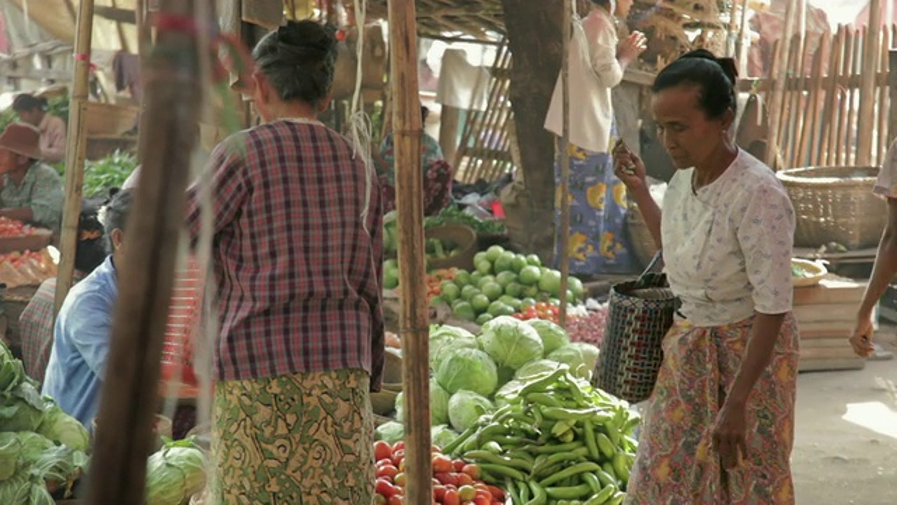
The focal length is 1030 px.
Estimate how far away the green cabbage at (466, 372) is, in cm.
457.4
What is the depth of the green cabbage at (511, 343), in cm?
481.6
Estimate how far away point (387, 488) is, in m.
3.459
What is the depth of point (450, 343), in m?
5.055
